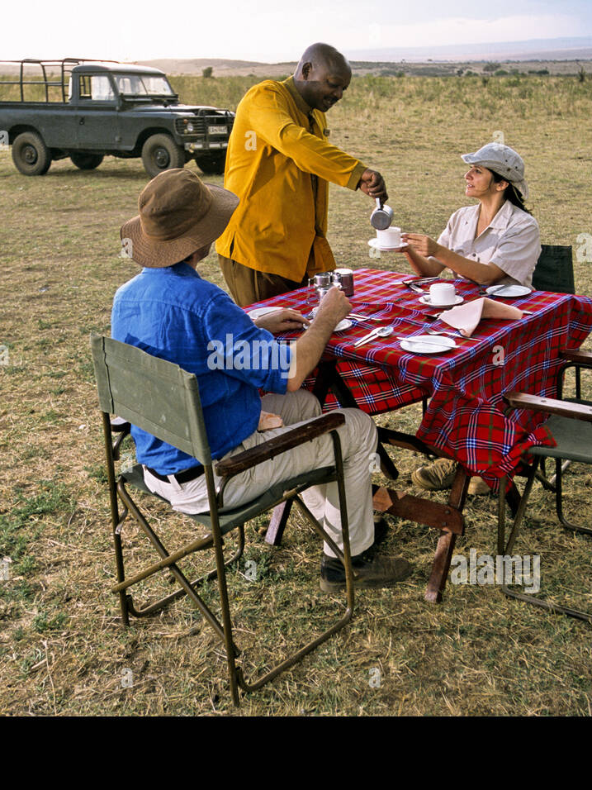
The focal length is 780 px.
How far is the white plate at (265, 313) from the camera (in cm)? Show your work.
Edges: (251, 318), (281, 306)
Physical span ≈ 12.5 cm
Span in the image = √((281 - 251)² + (318 - 306)²) = 32 px
Distance from the camera = focal length × physical span / span in the image = 780 × 12.5 / 32 = 304.7 cm
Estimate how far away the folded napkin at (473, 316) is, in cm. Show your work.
Edges: (439, 318), (523, 313)
Physical span ≈ 31.0 cm
Span in the image = √((523 - 439)² + (318 - 313)²) = 84 px
Distance from the camera = focal length × physical span / span in the image = 780 × 31.0 / 84 = 287.9 cm
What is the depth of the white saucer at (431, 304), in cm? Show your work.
Edges: (418, 300), (464, 301)
Physical span ≈ 18.3 cm
Span in the image = √((464 - 418)² + (301 - 300)²) = 46 px
Distance from the camera = focal length × physical span / span in the image = 780 × 18.3 / 46 = 310.3 cm
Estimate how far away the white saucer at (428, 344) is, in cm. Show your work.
Edges: (400, 345), (456, 343)
Physical span ≈ 18.9 cm
Span in the image = √((456 - 400)² + (345 - 343)²) = 56 px
Distance from the camera = focal length × physical span / span in the image = 780 × 18.9 / 56 = 263.2 cm
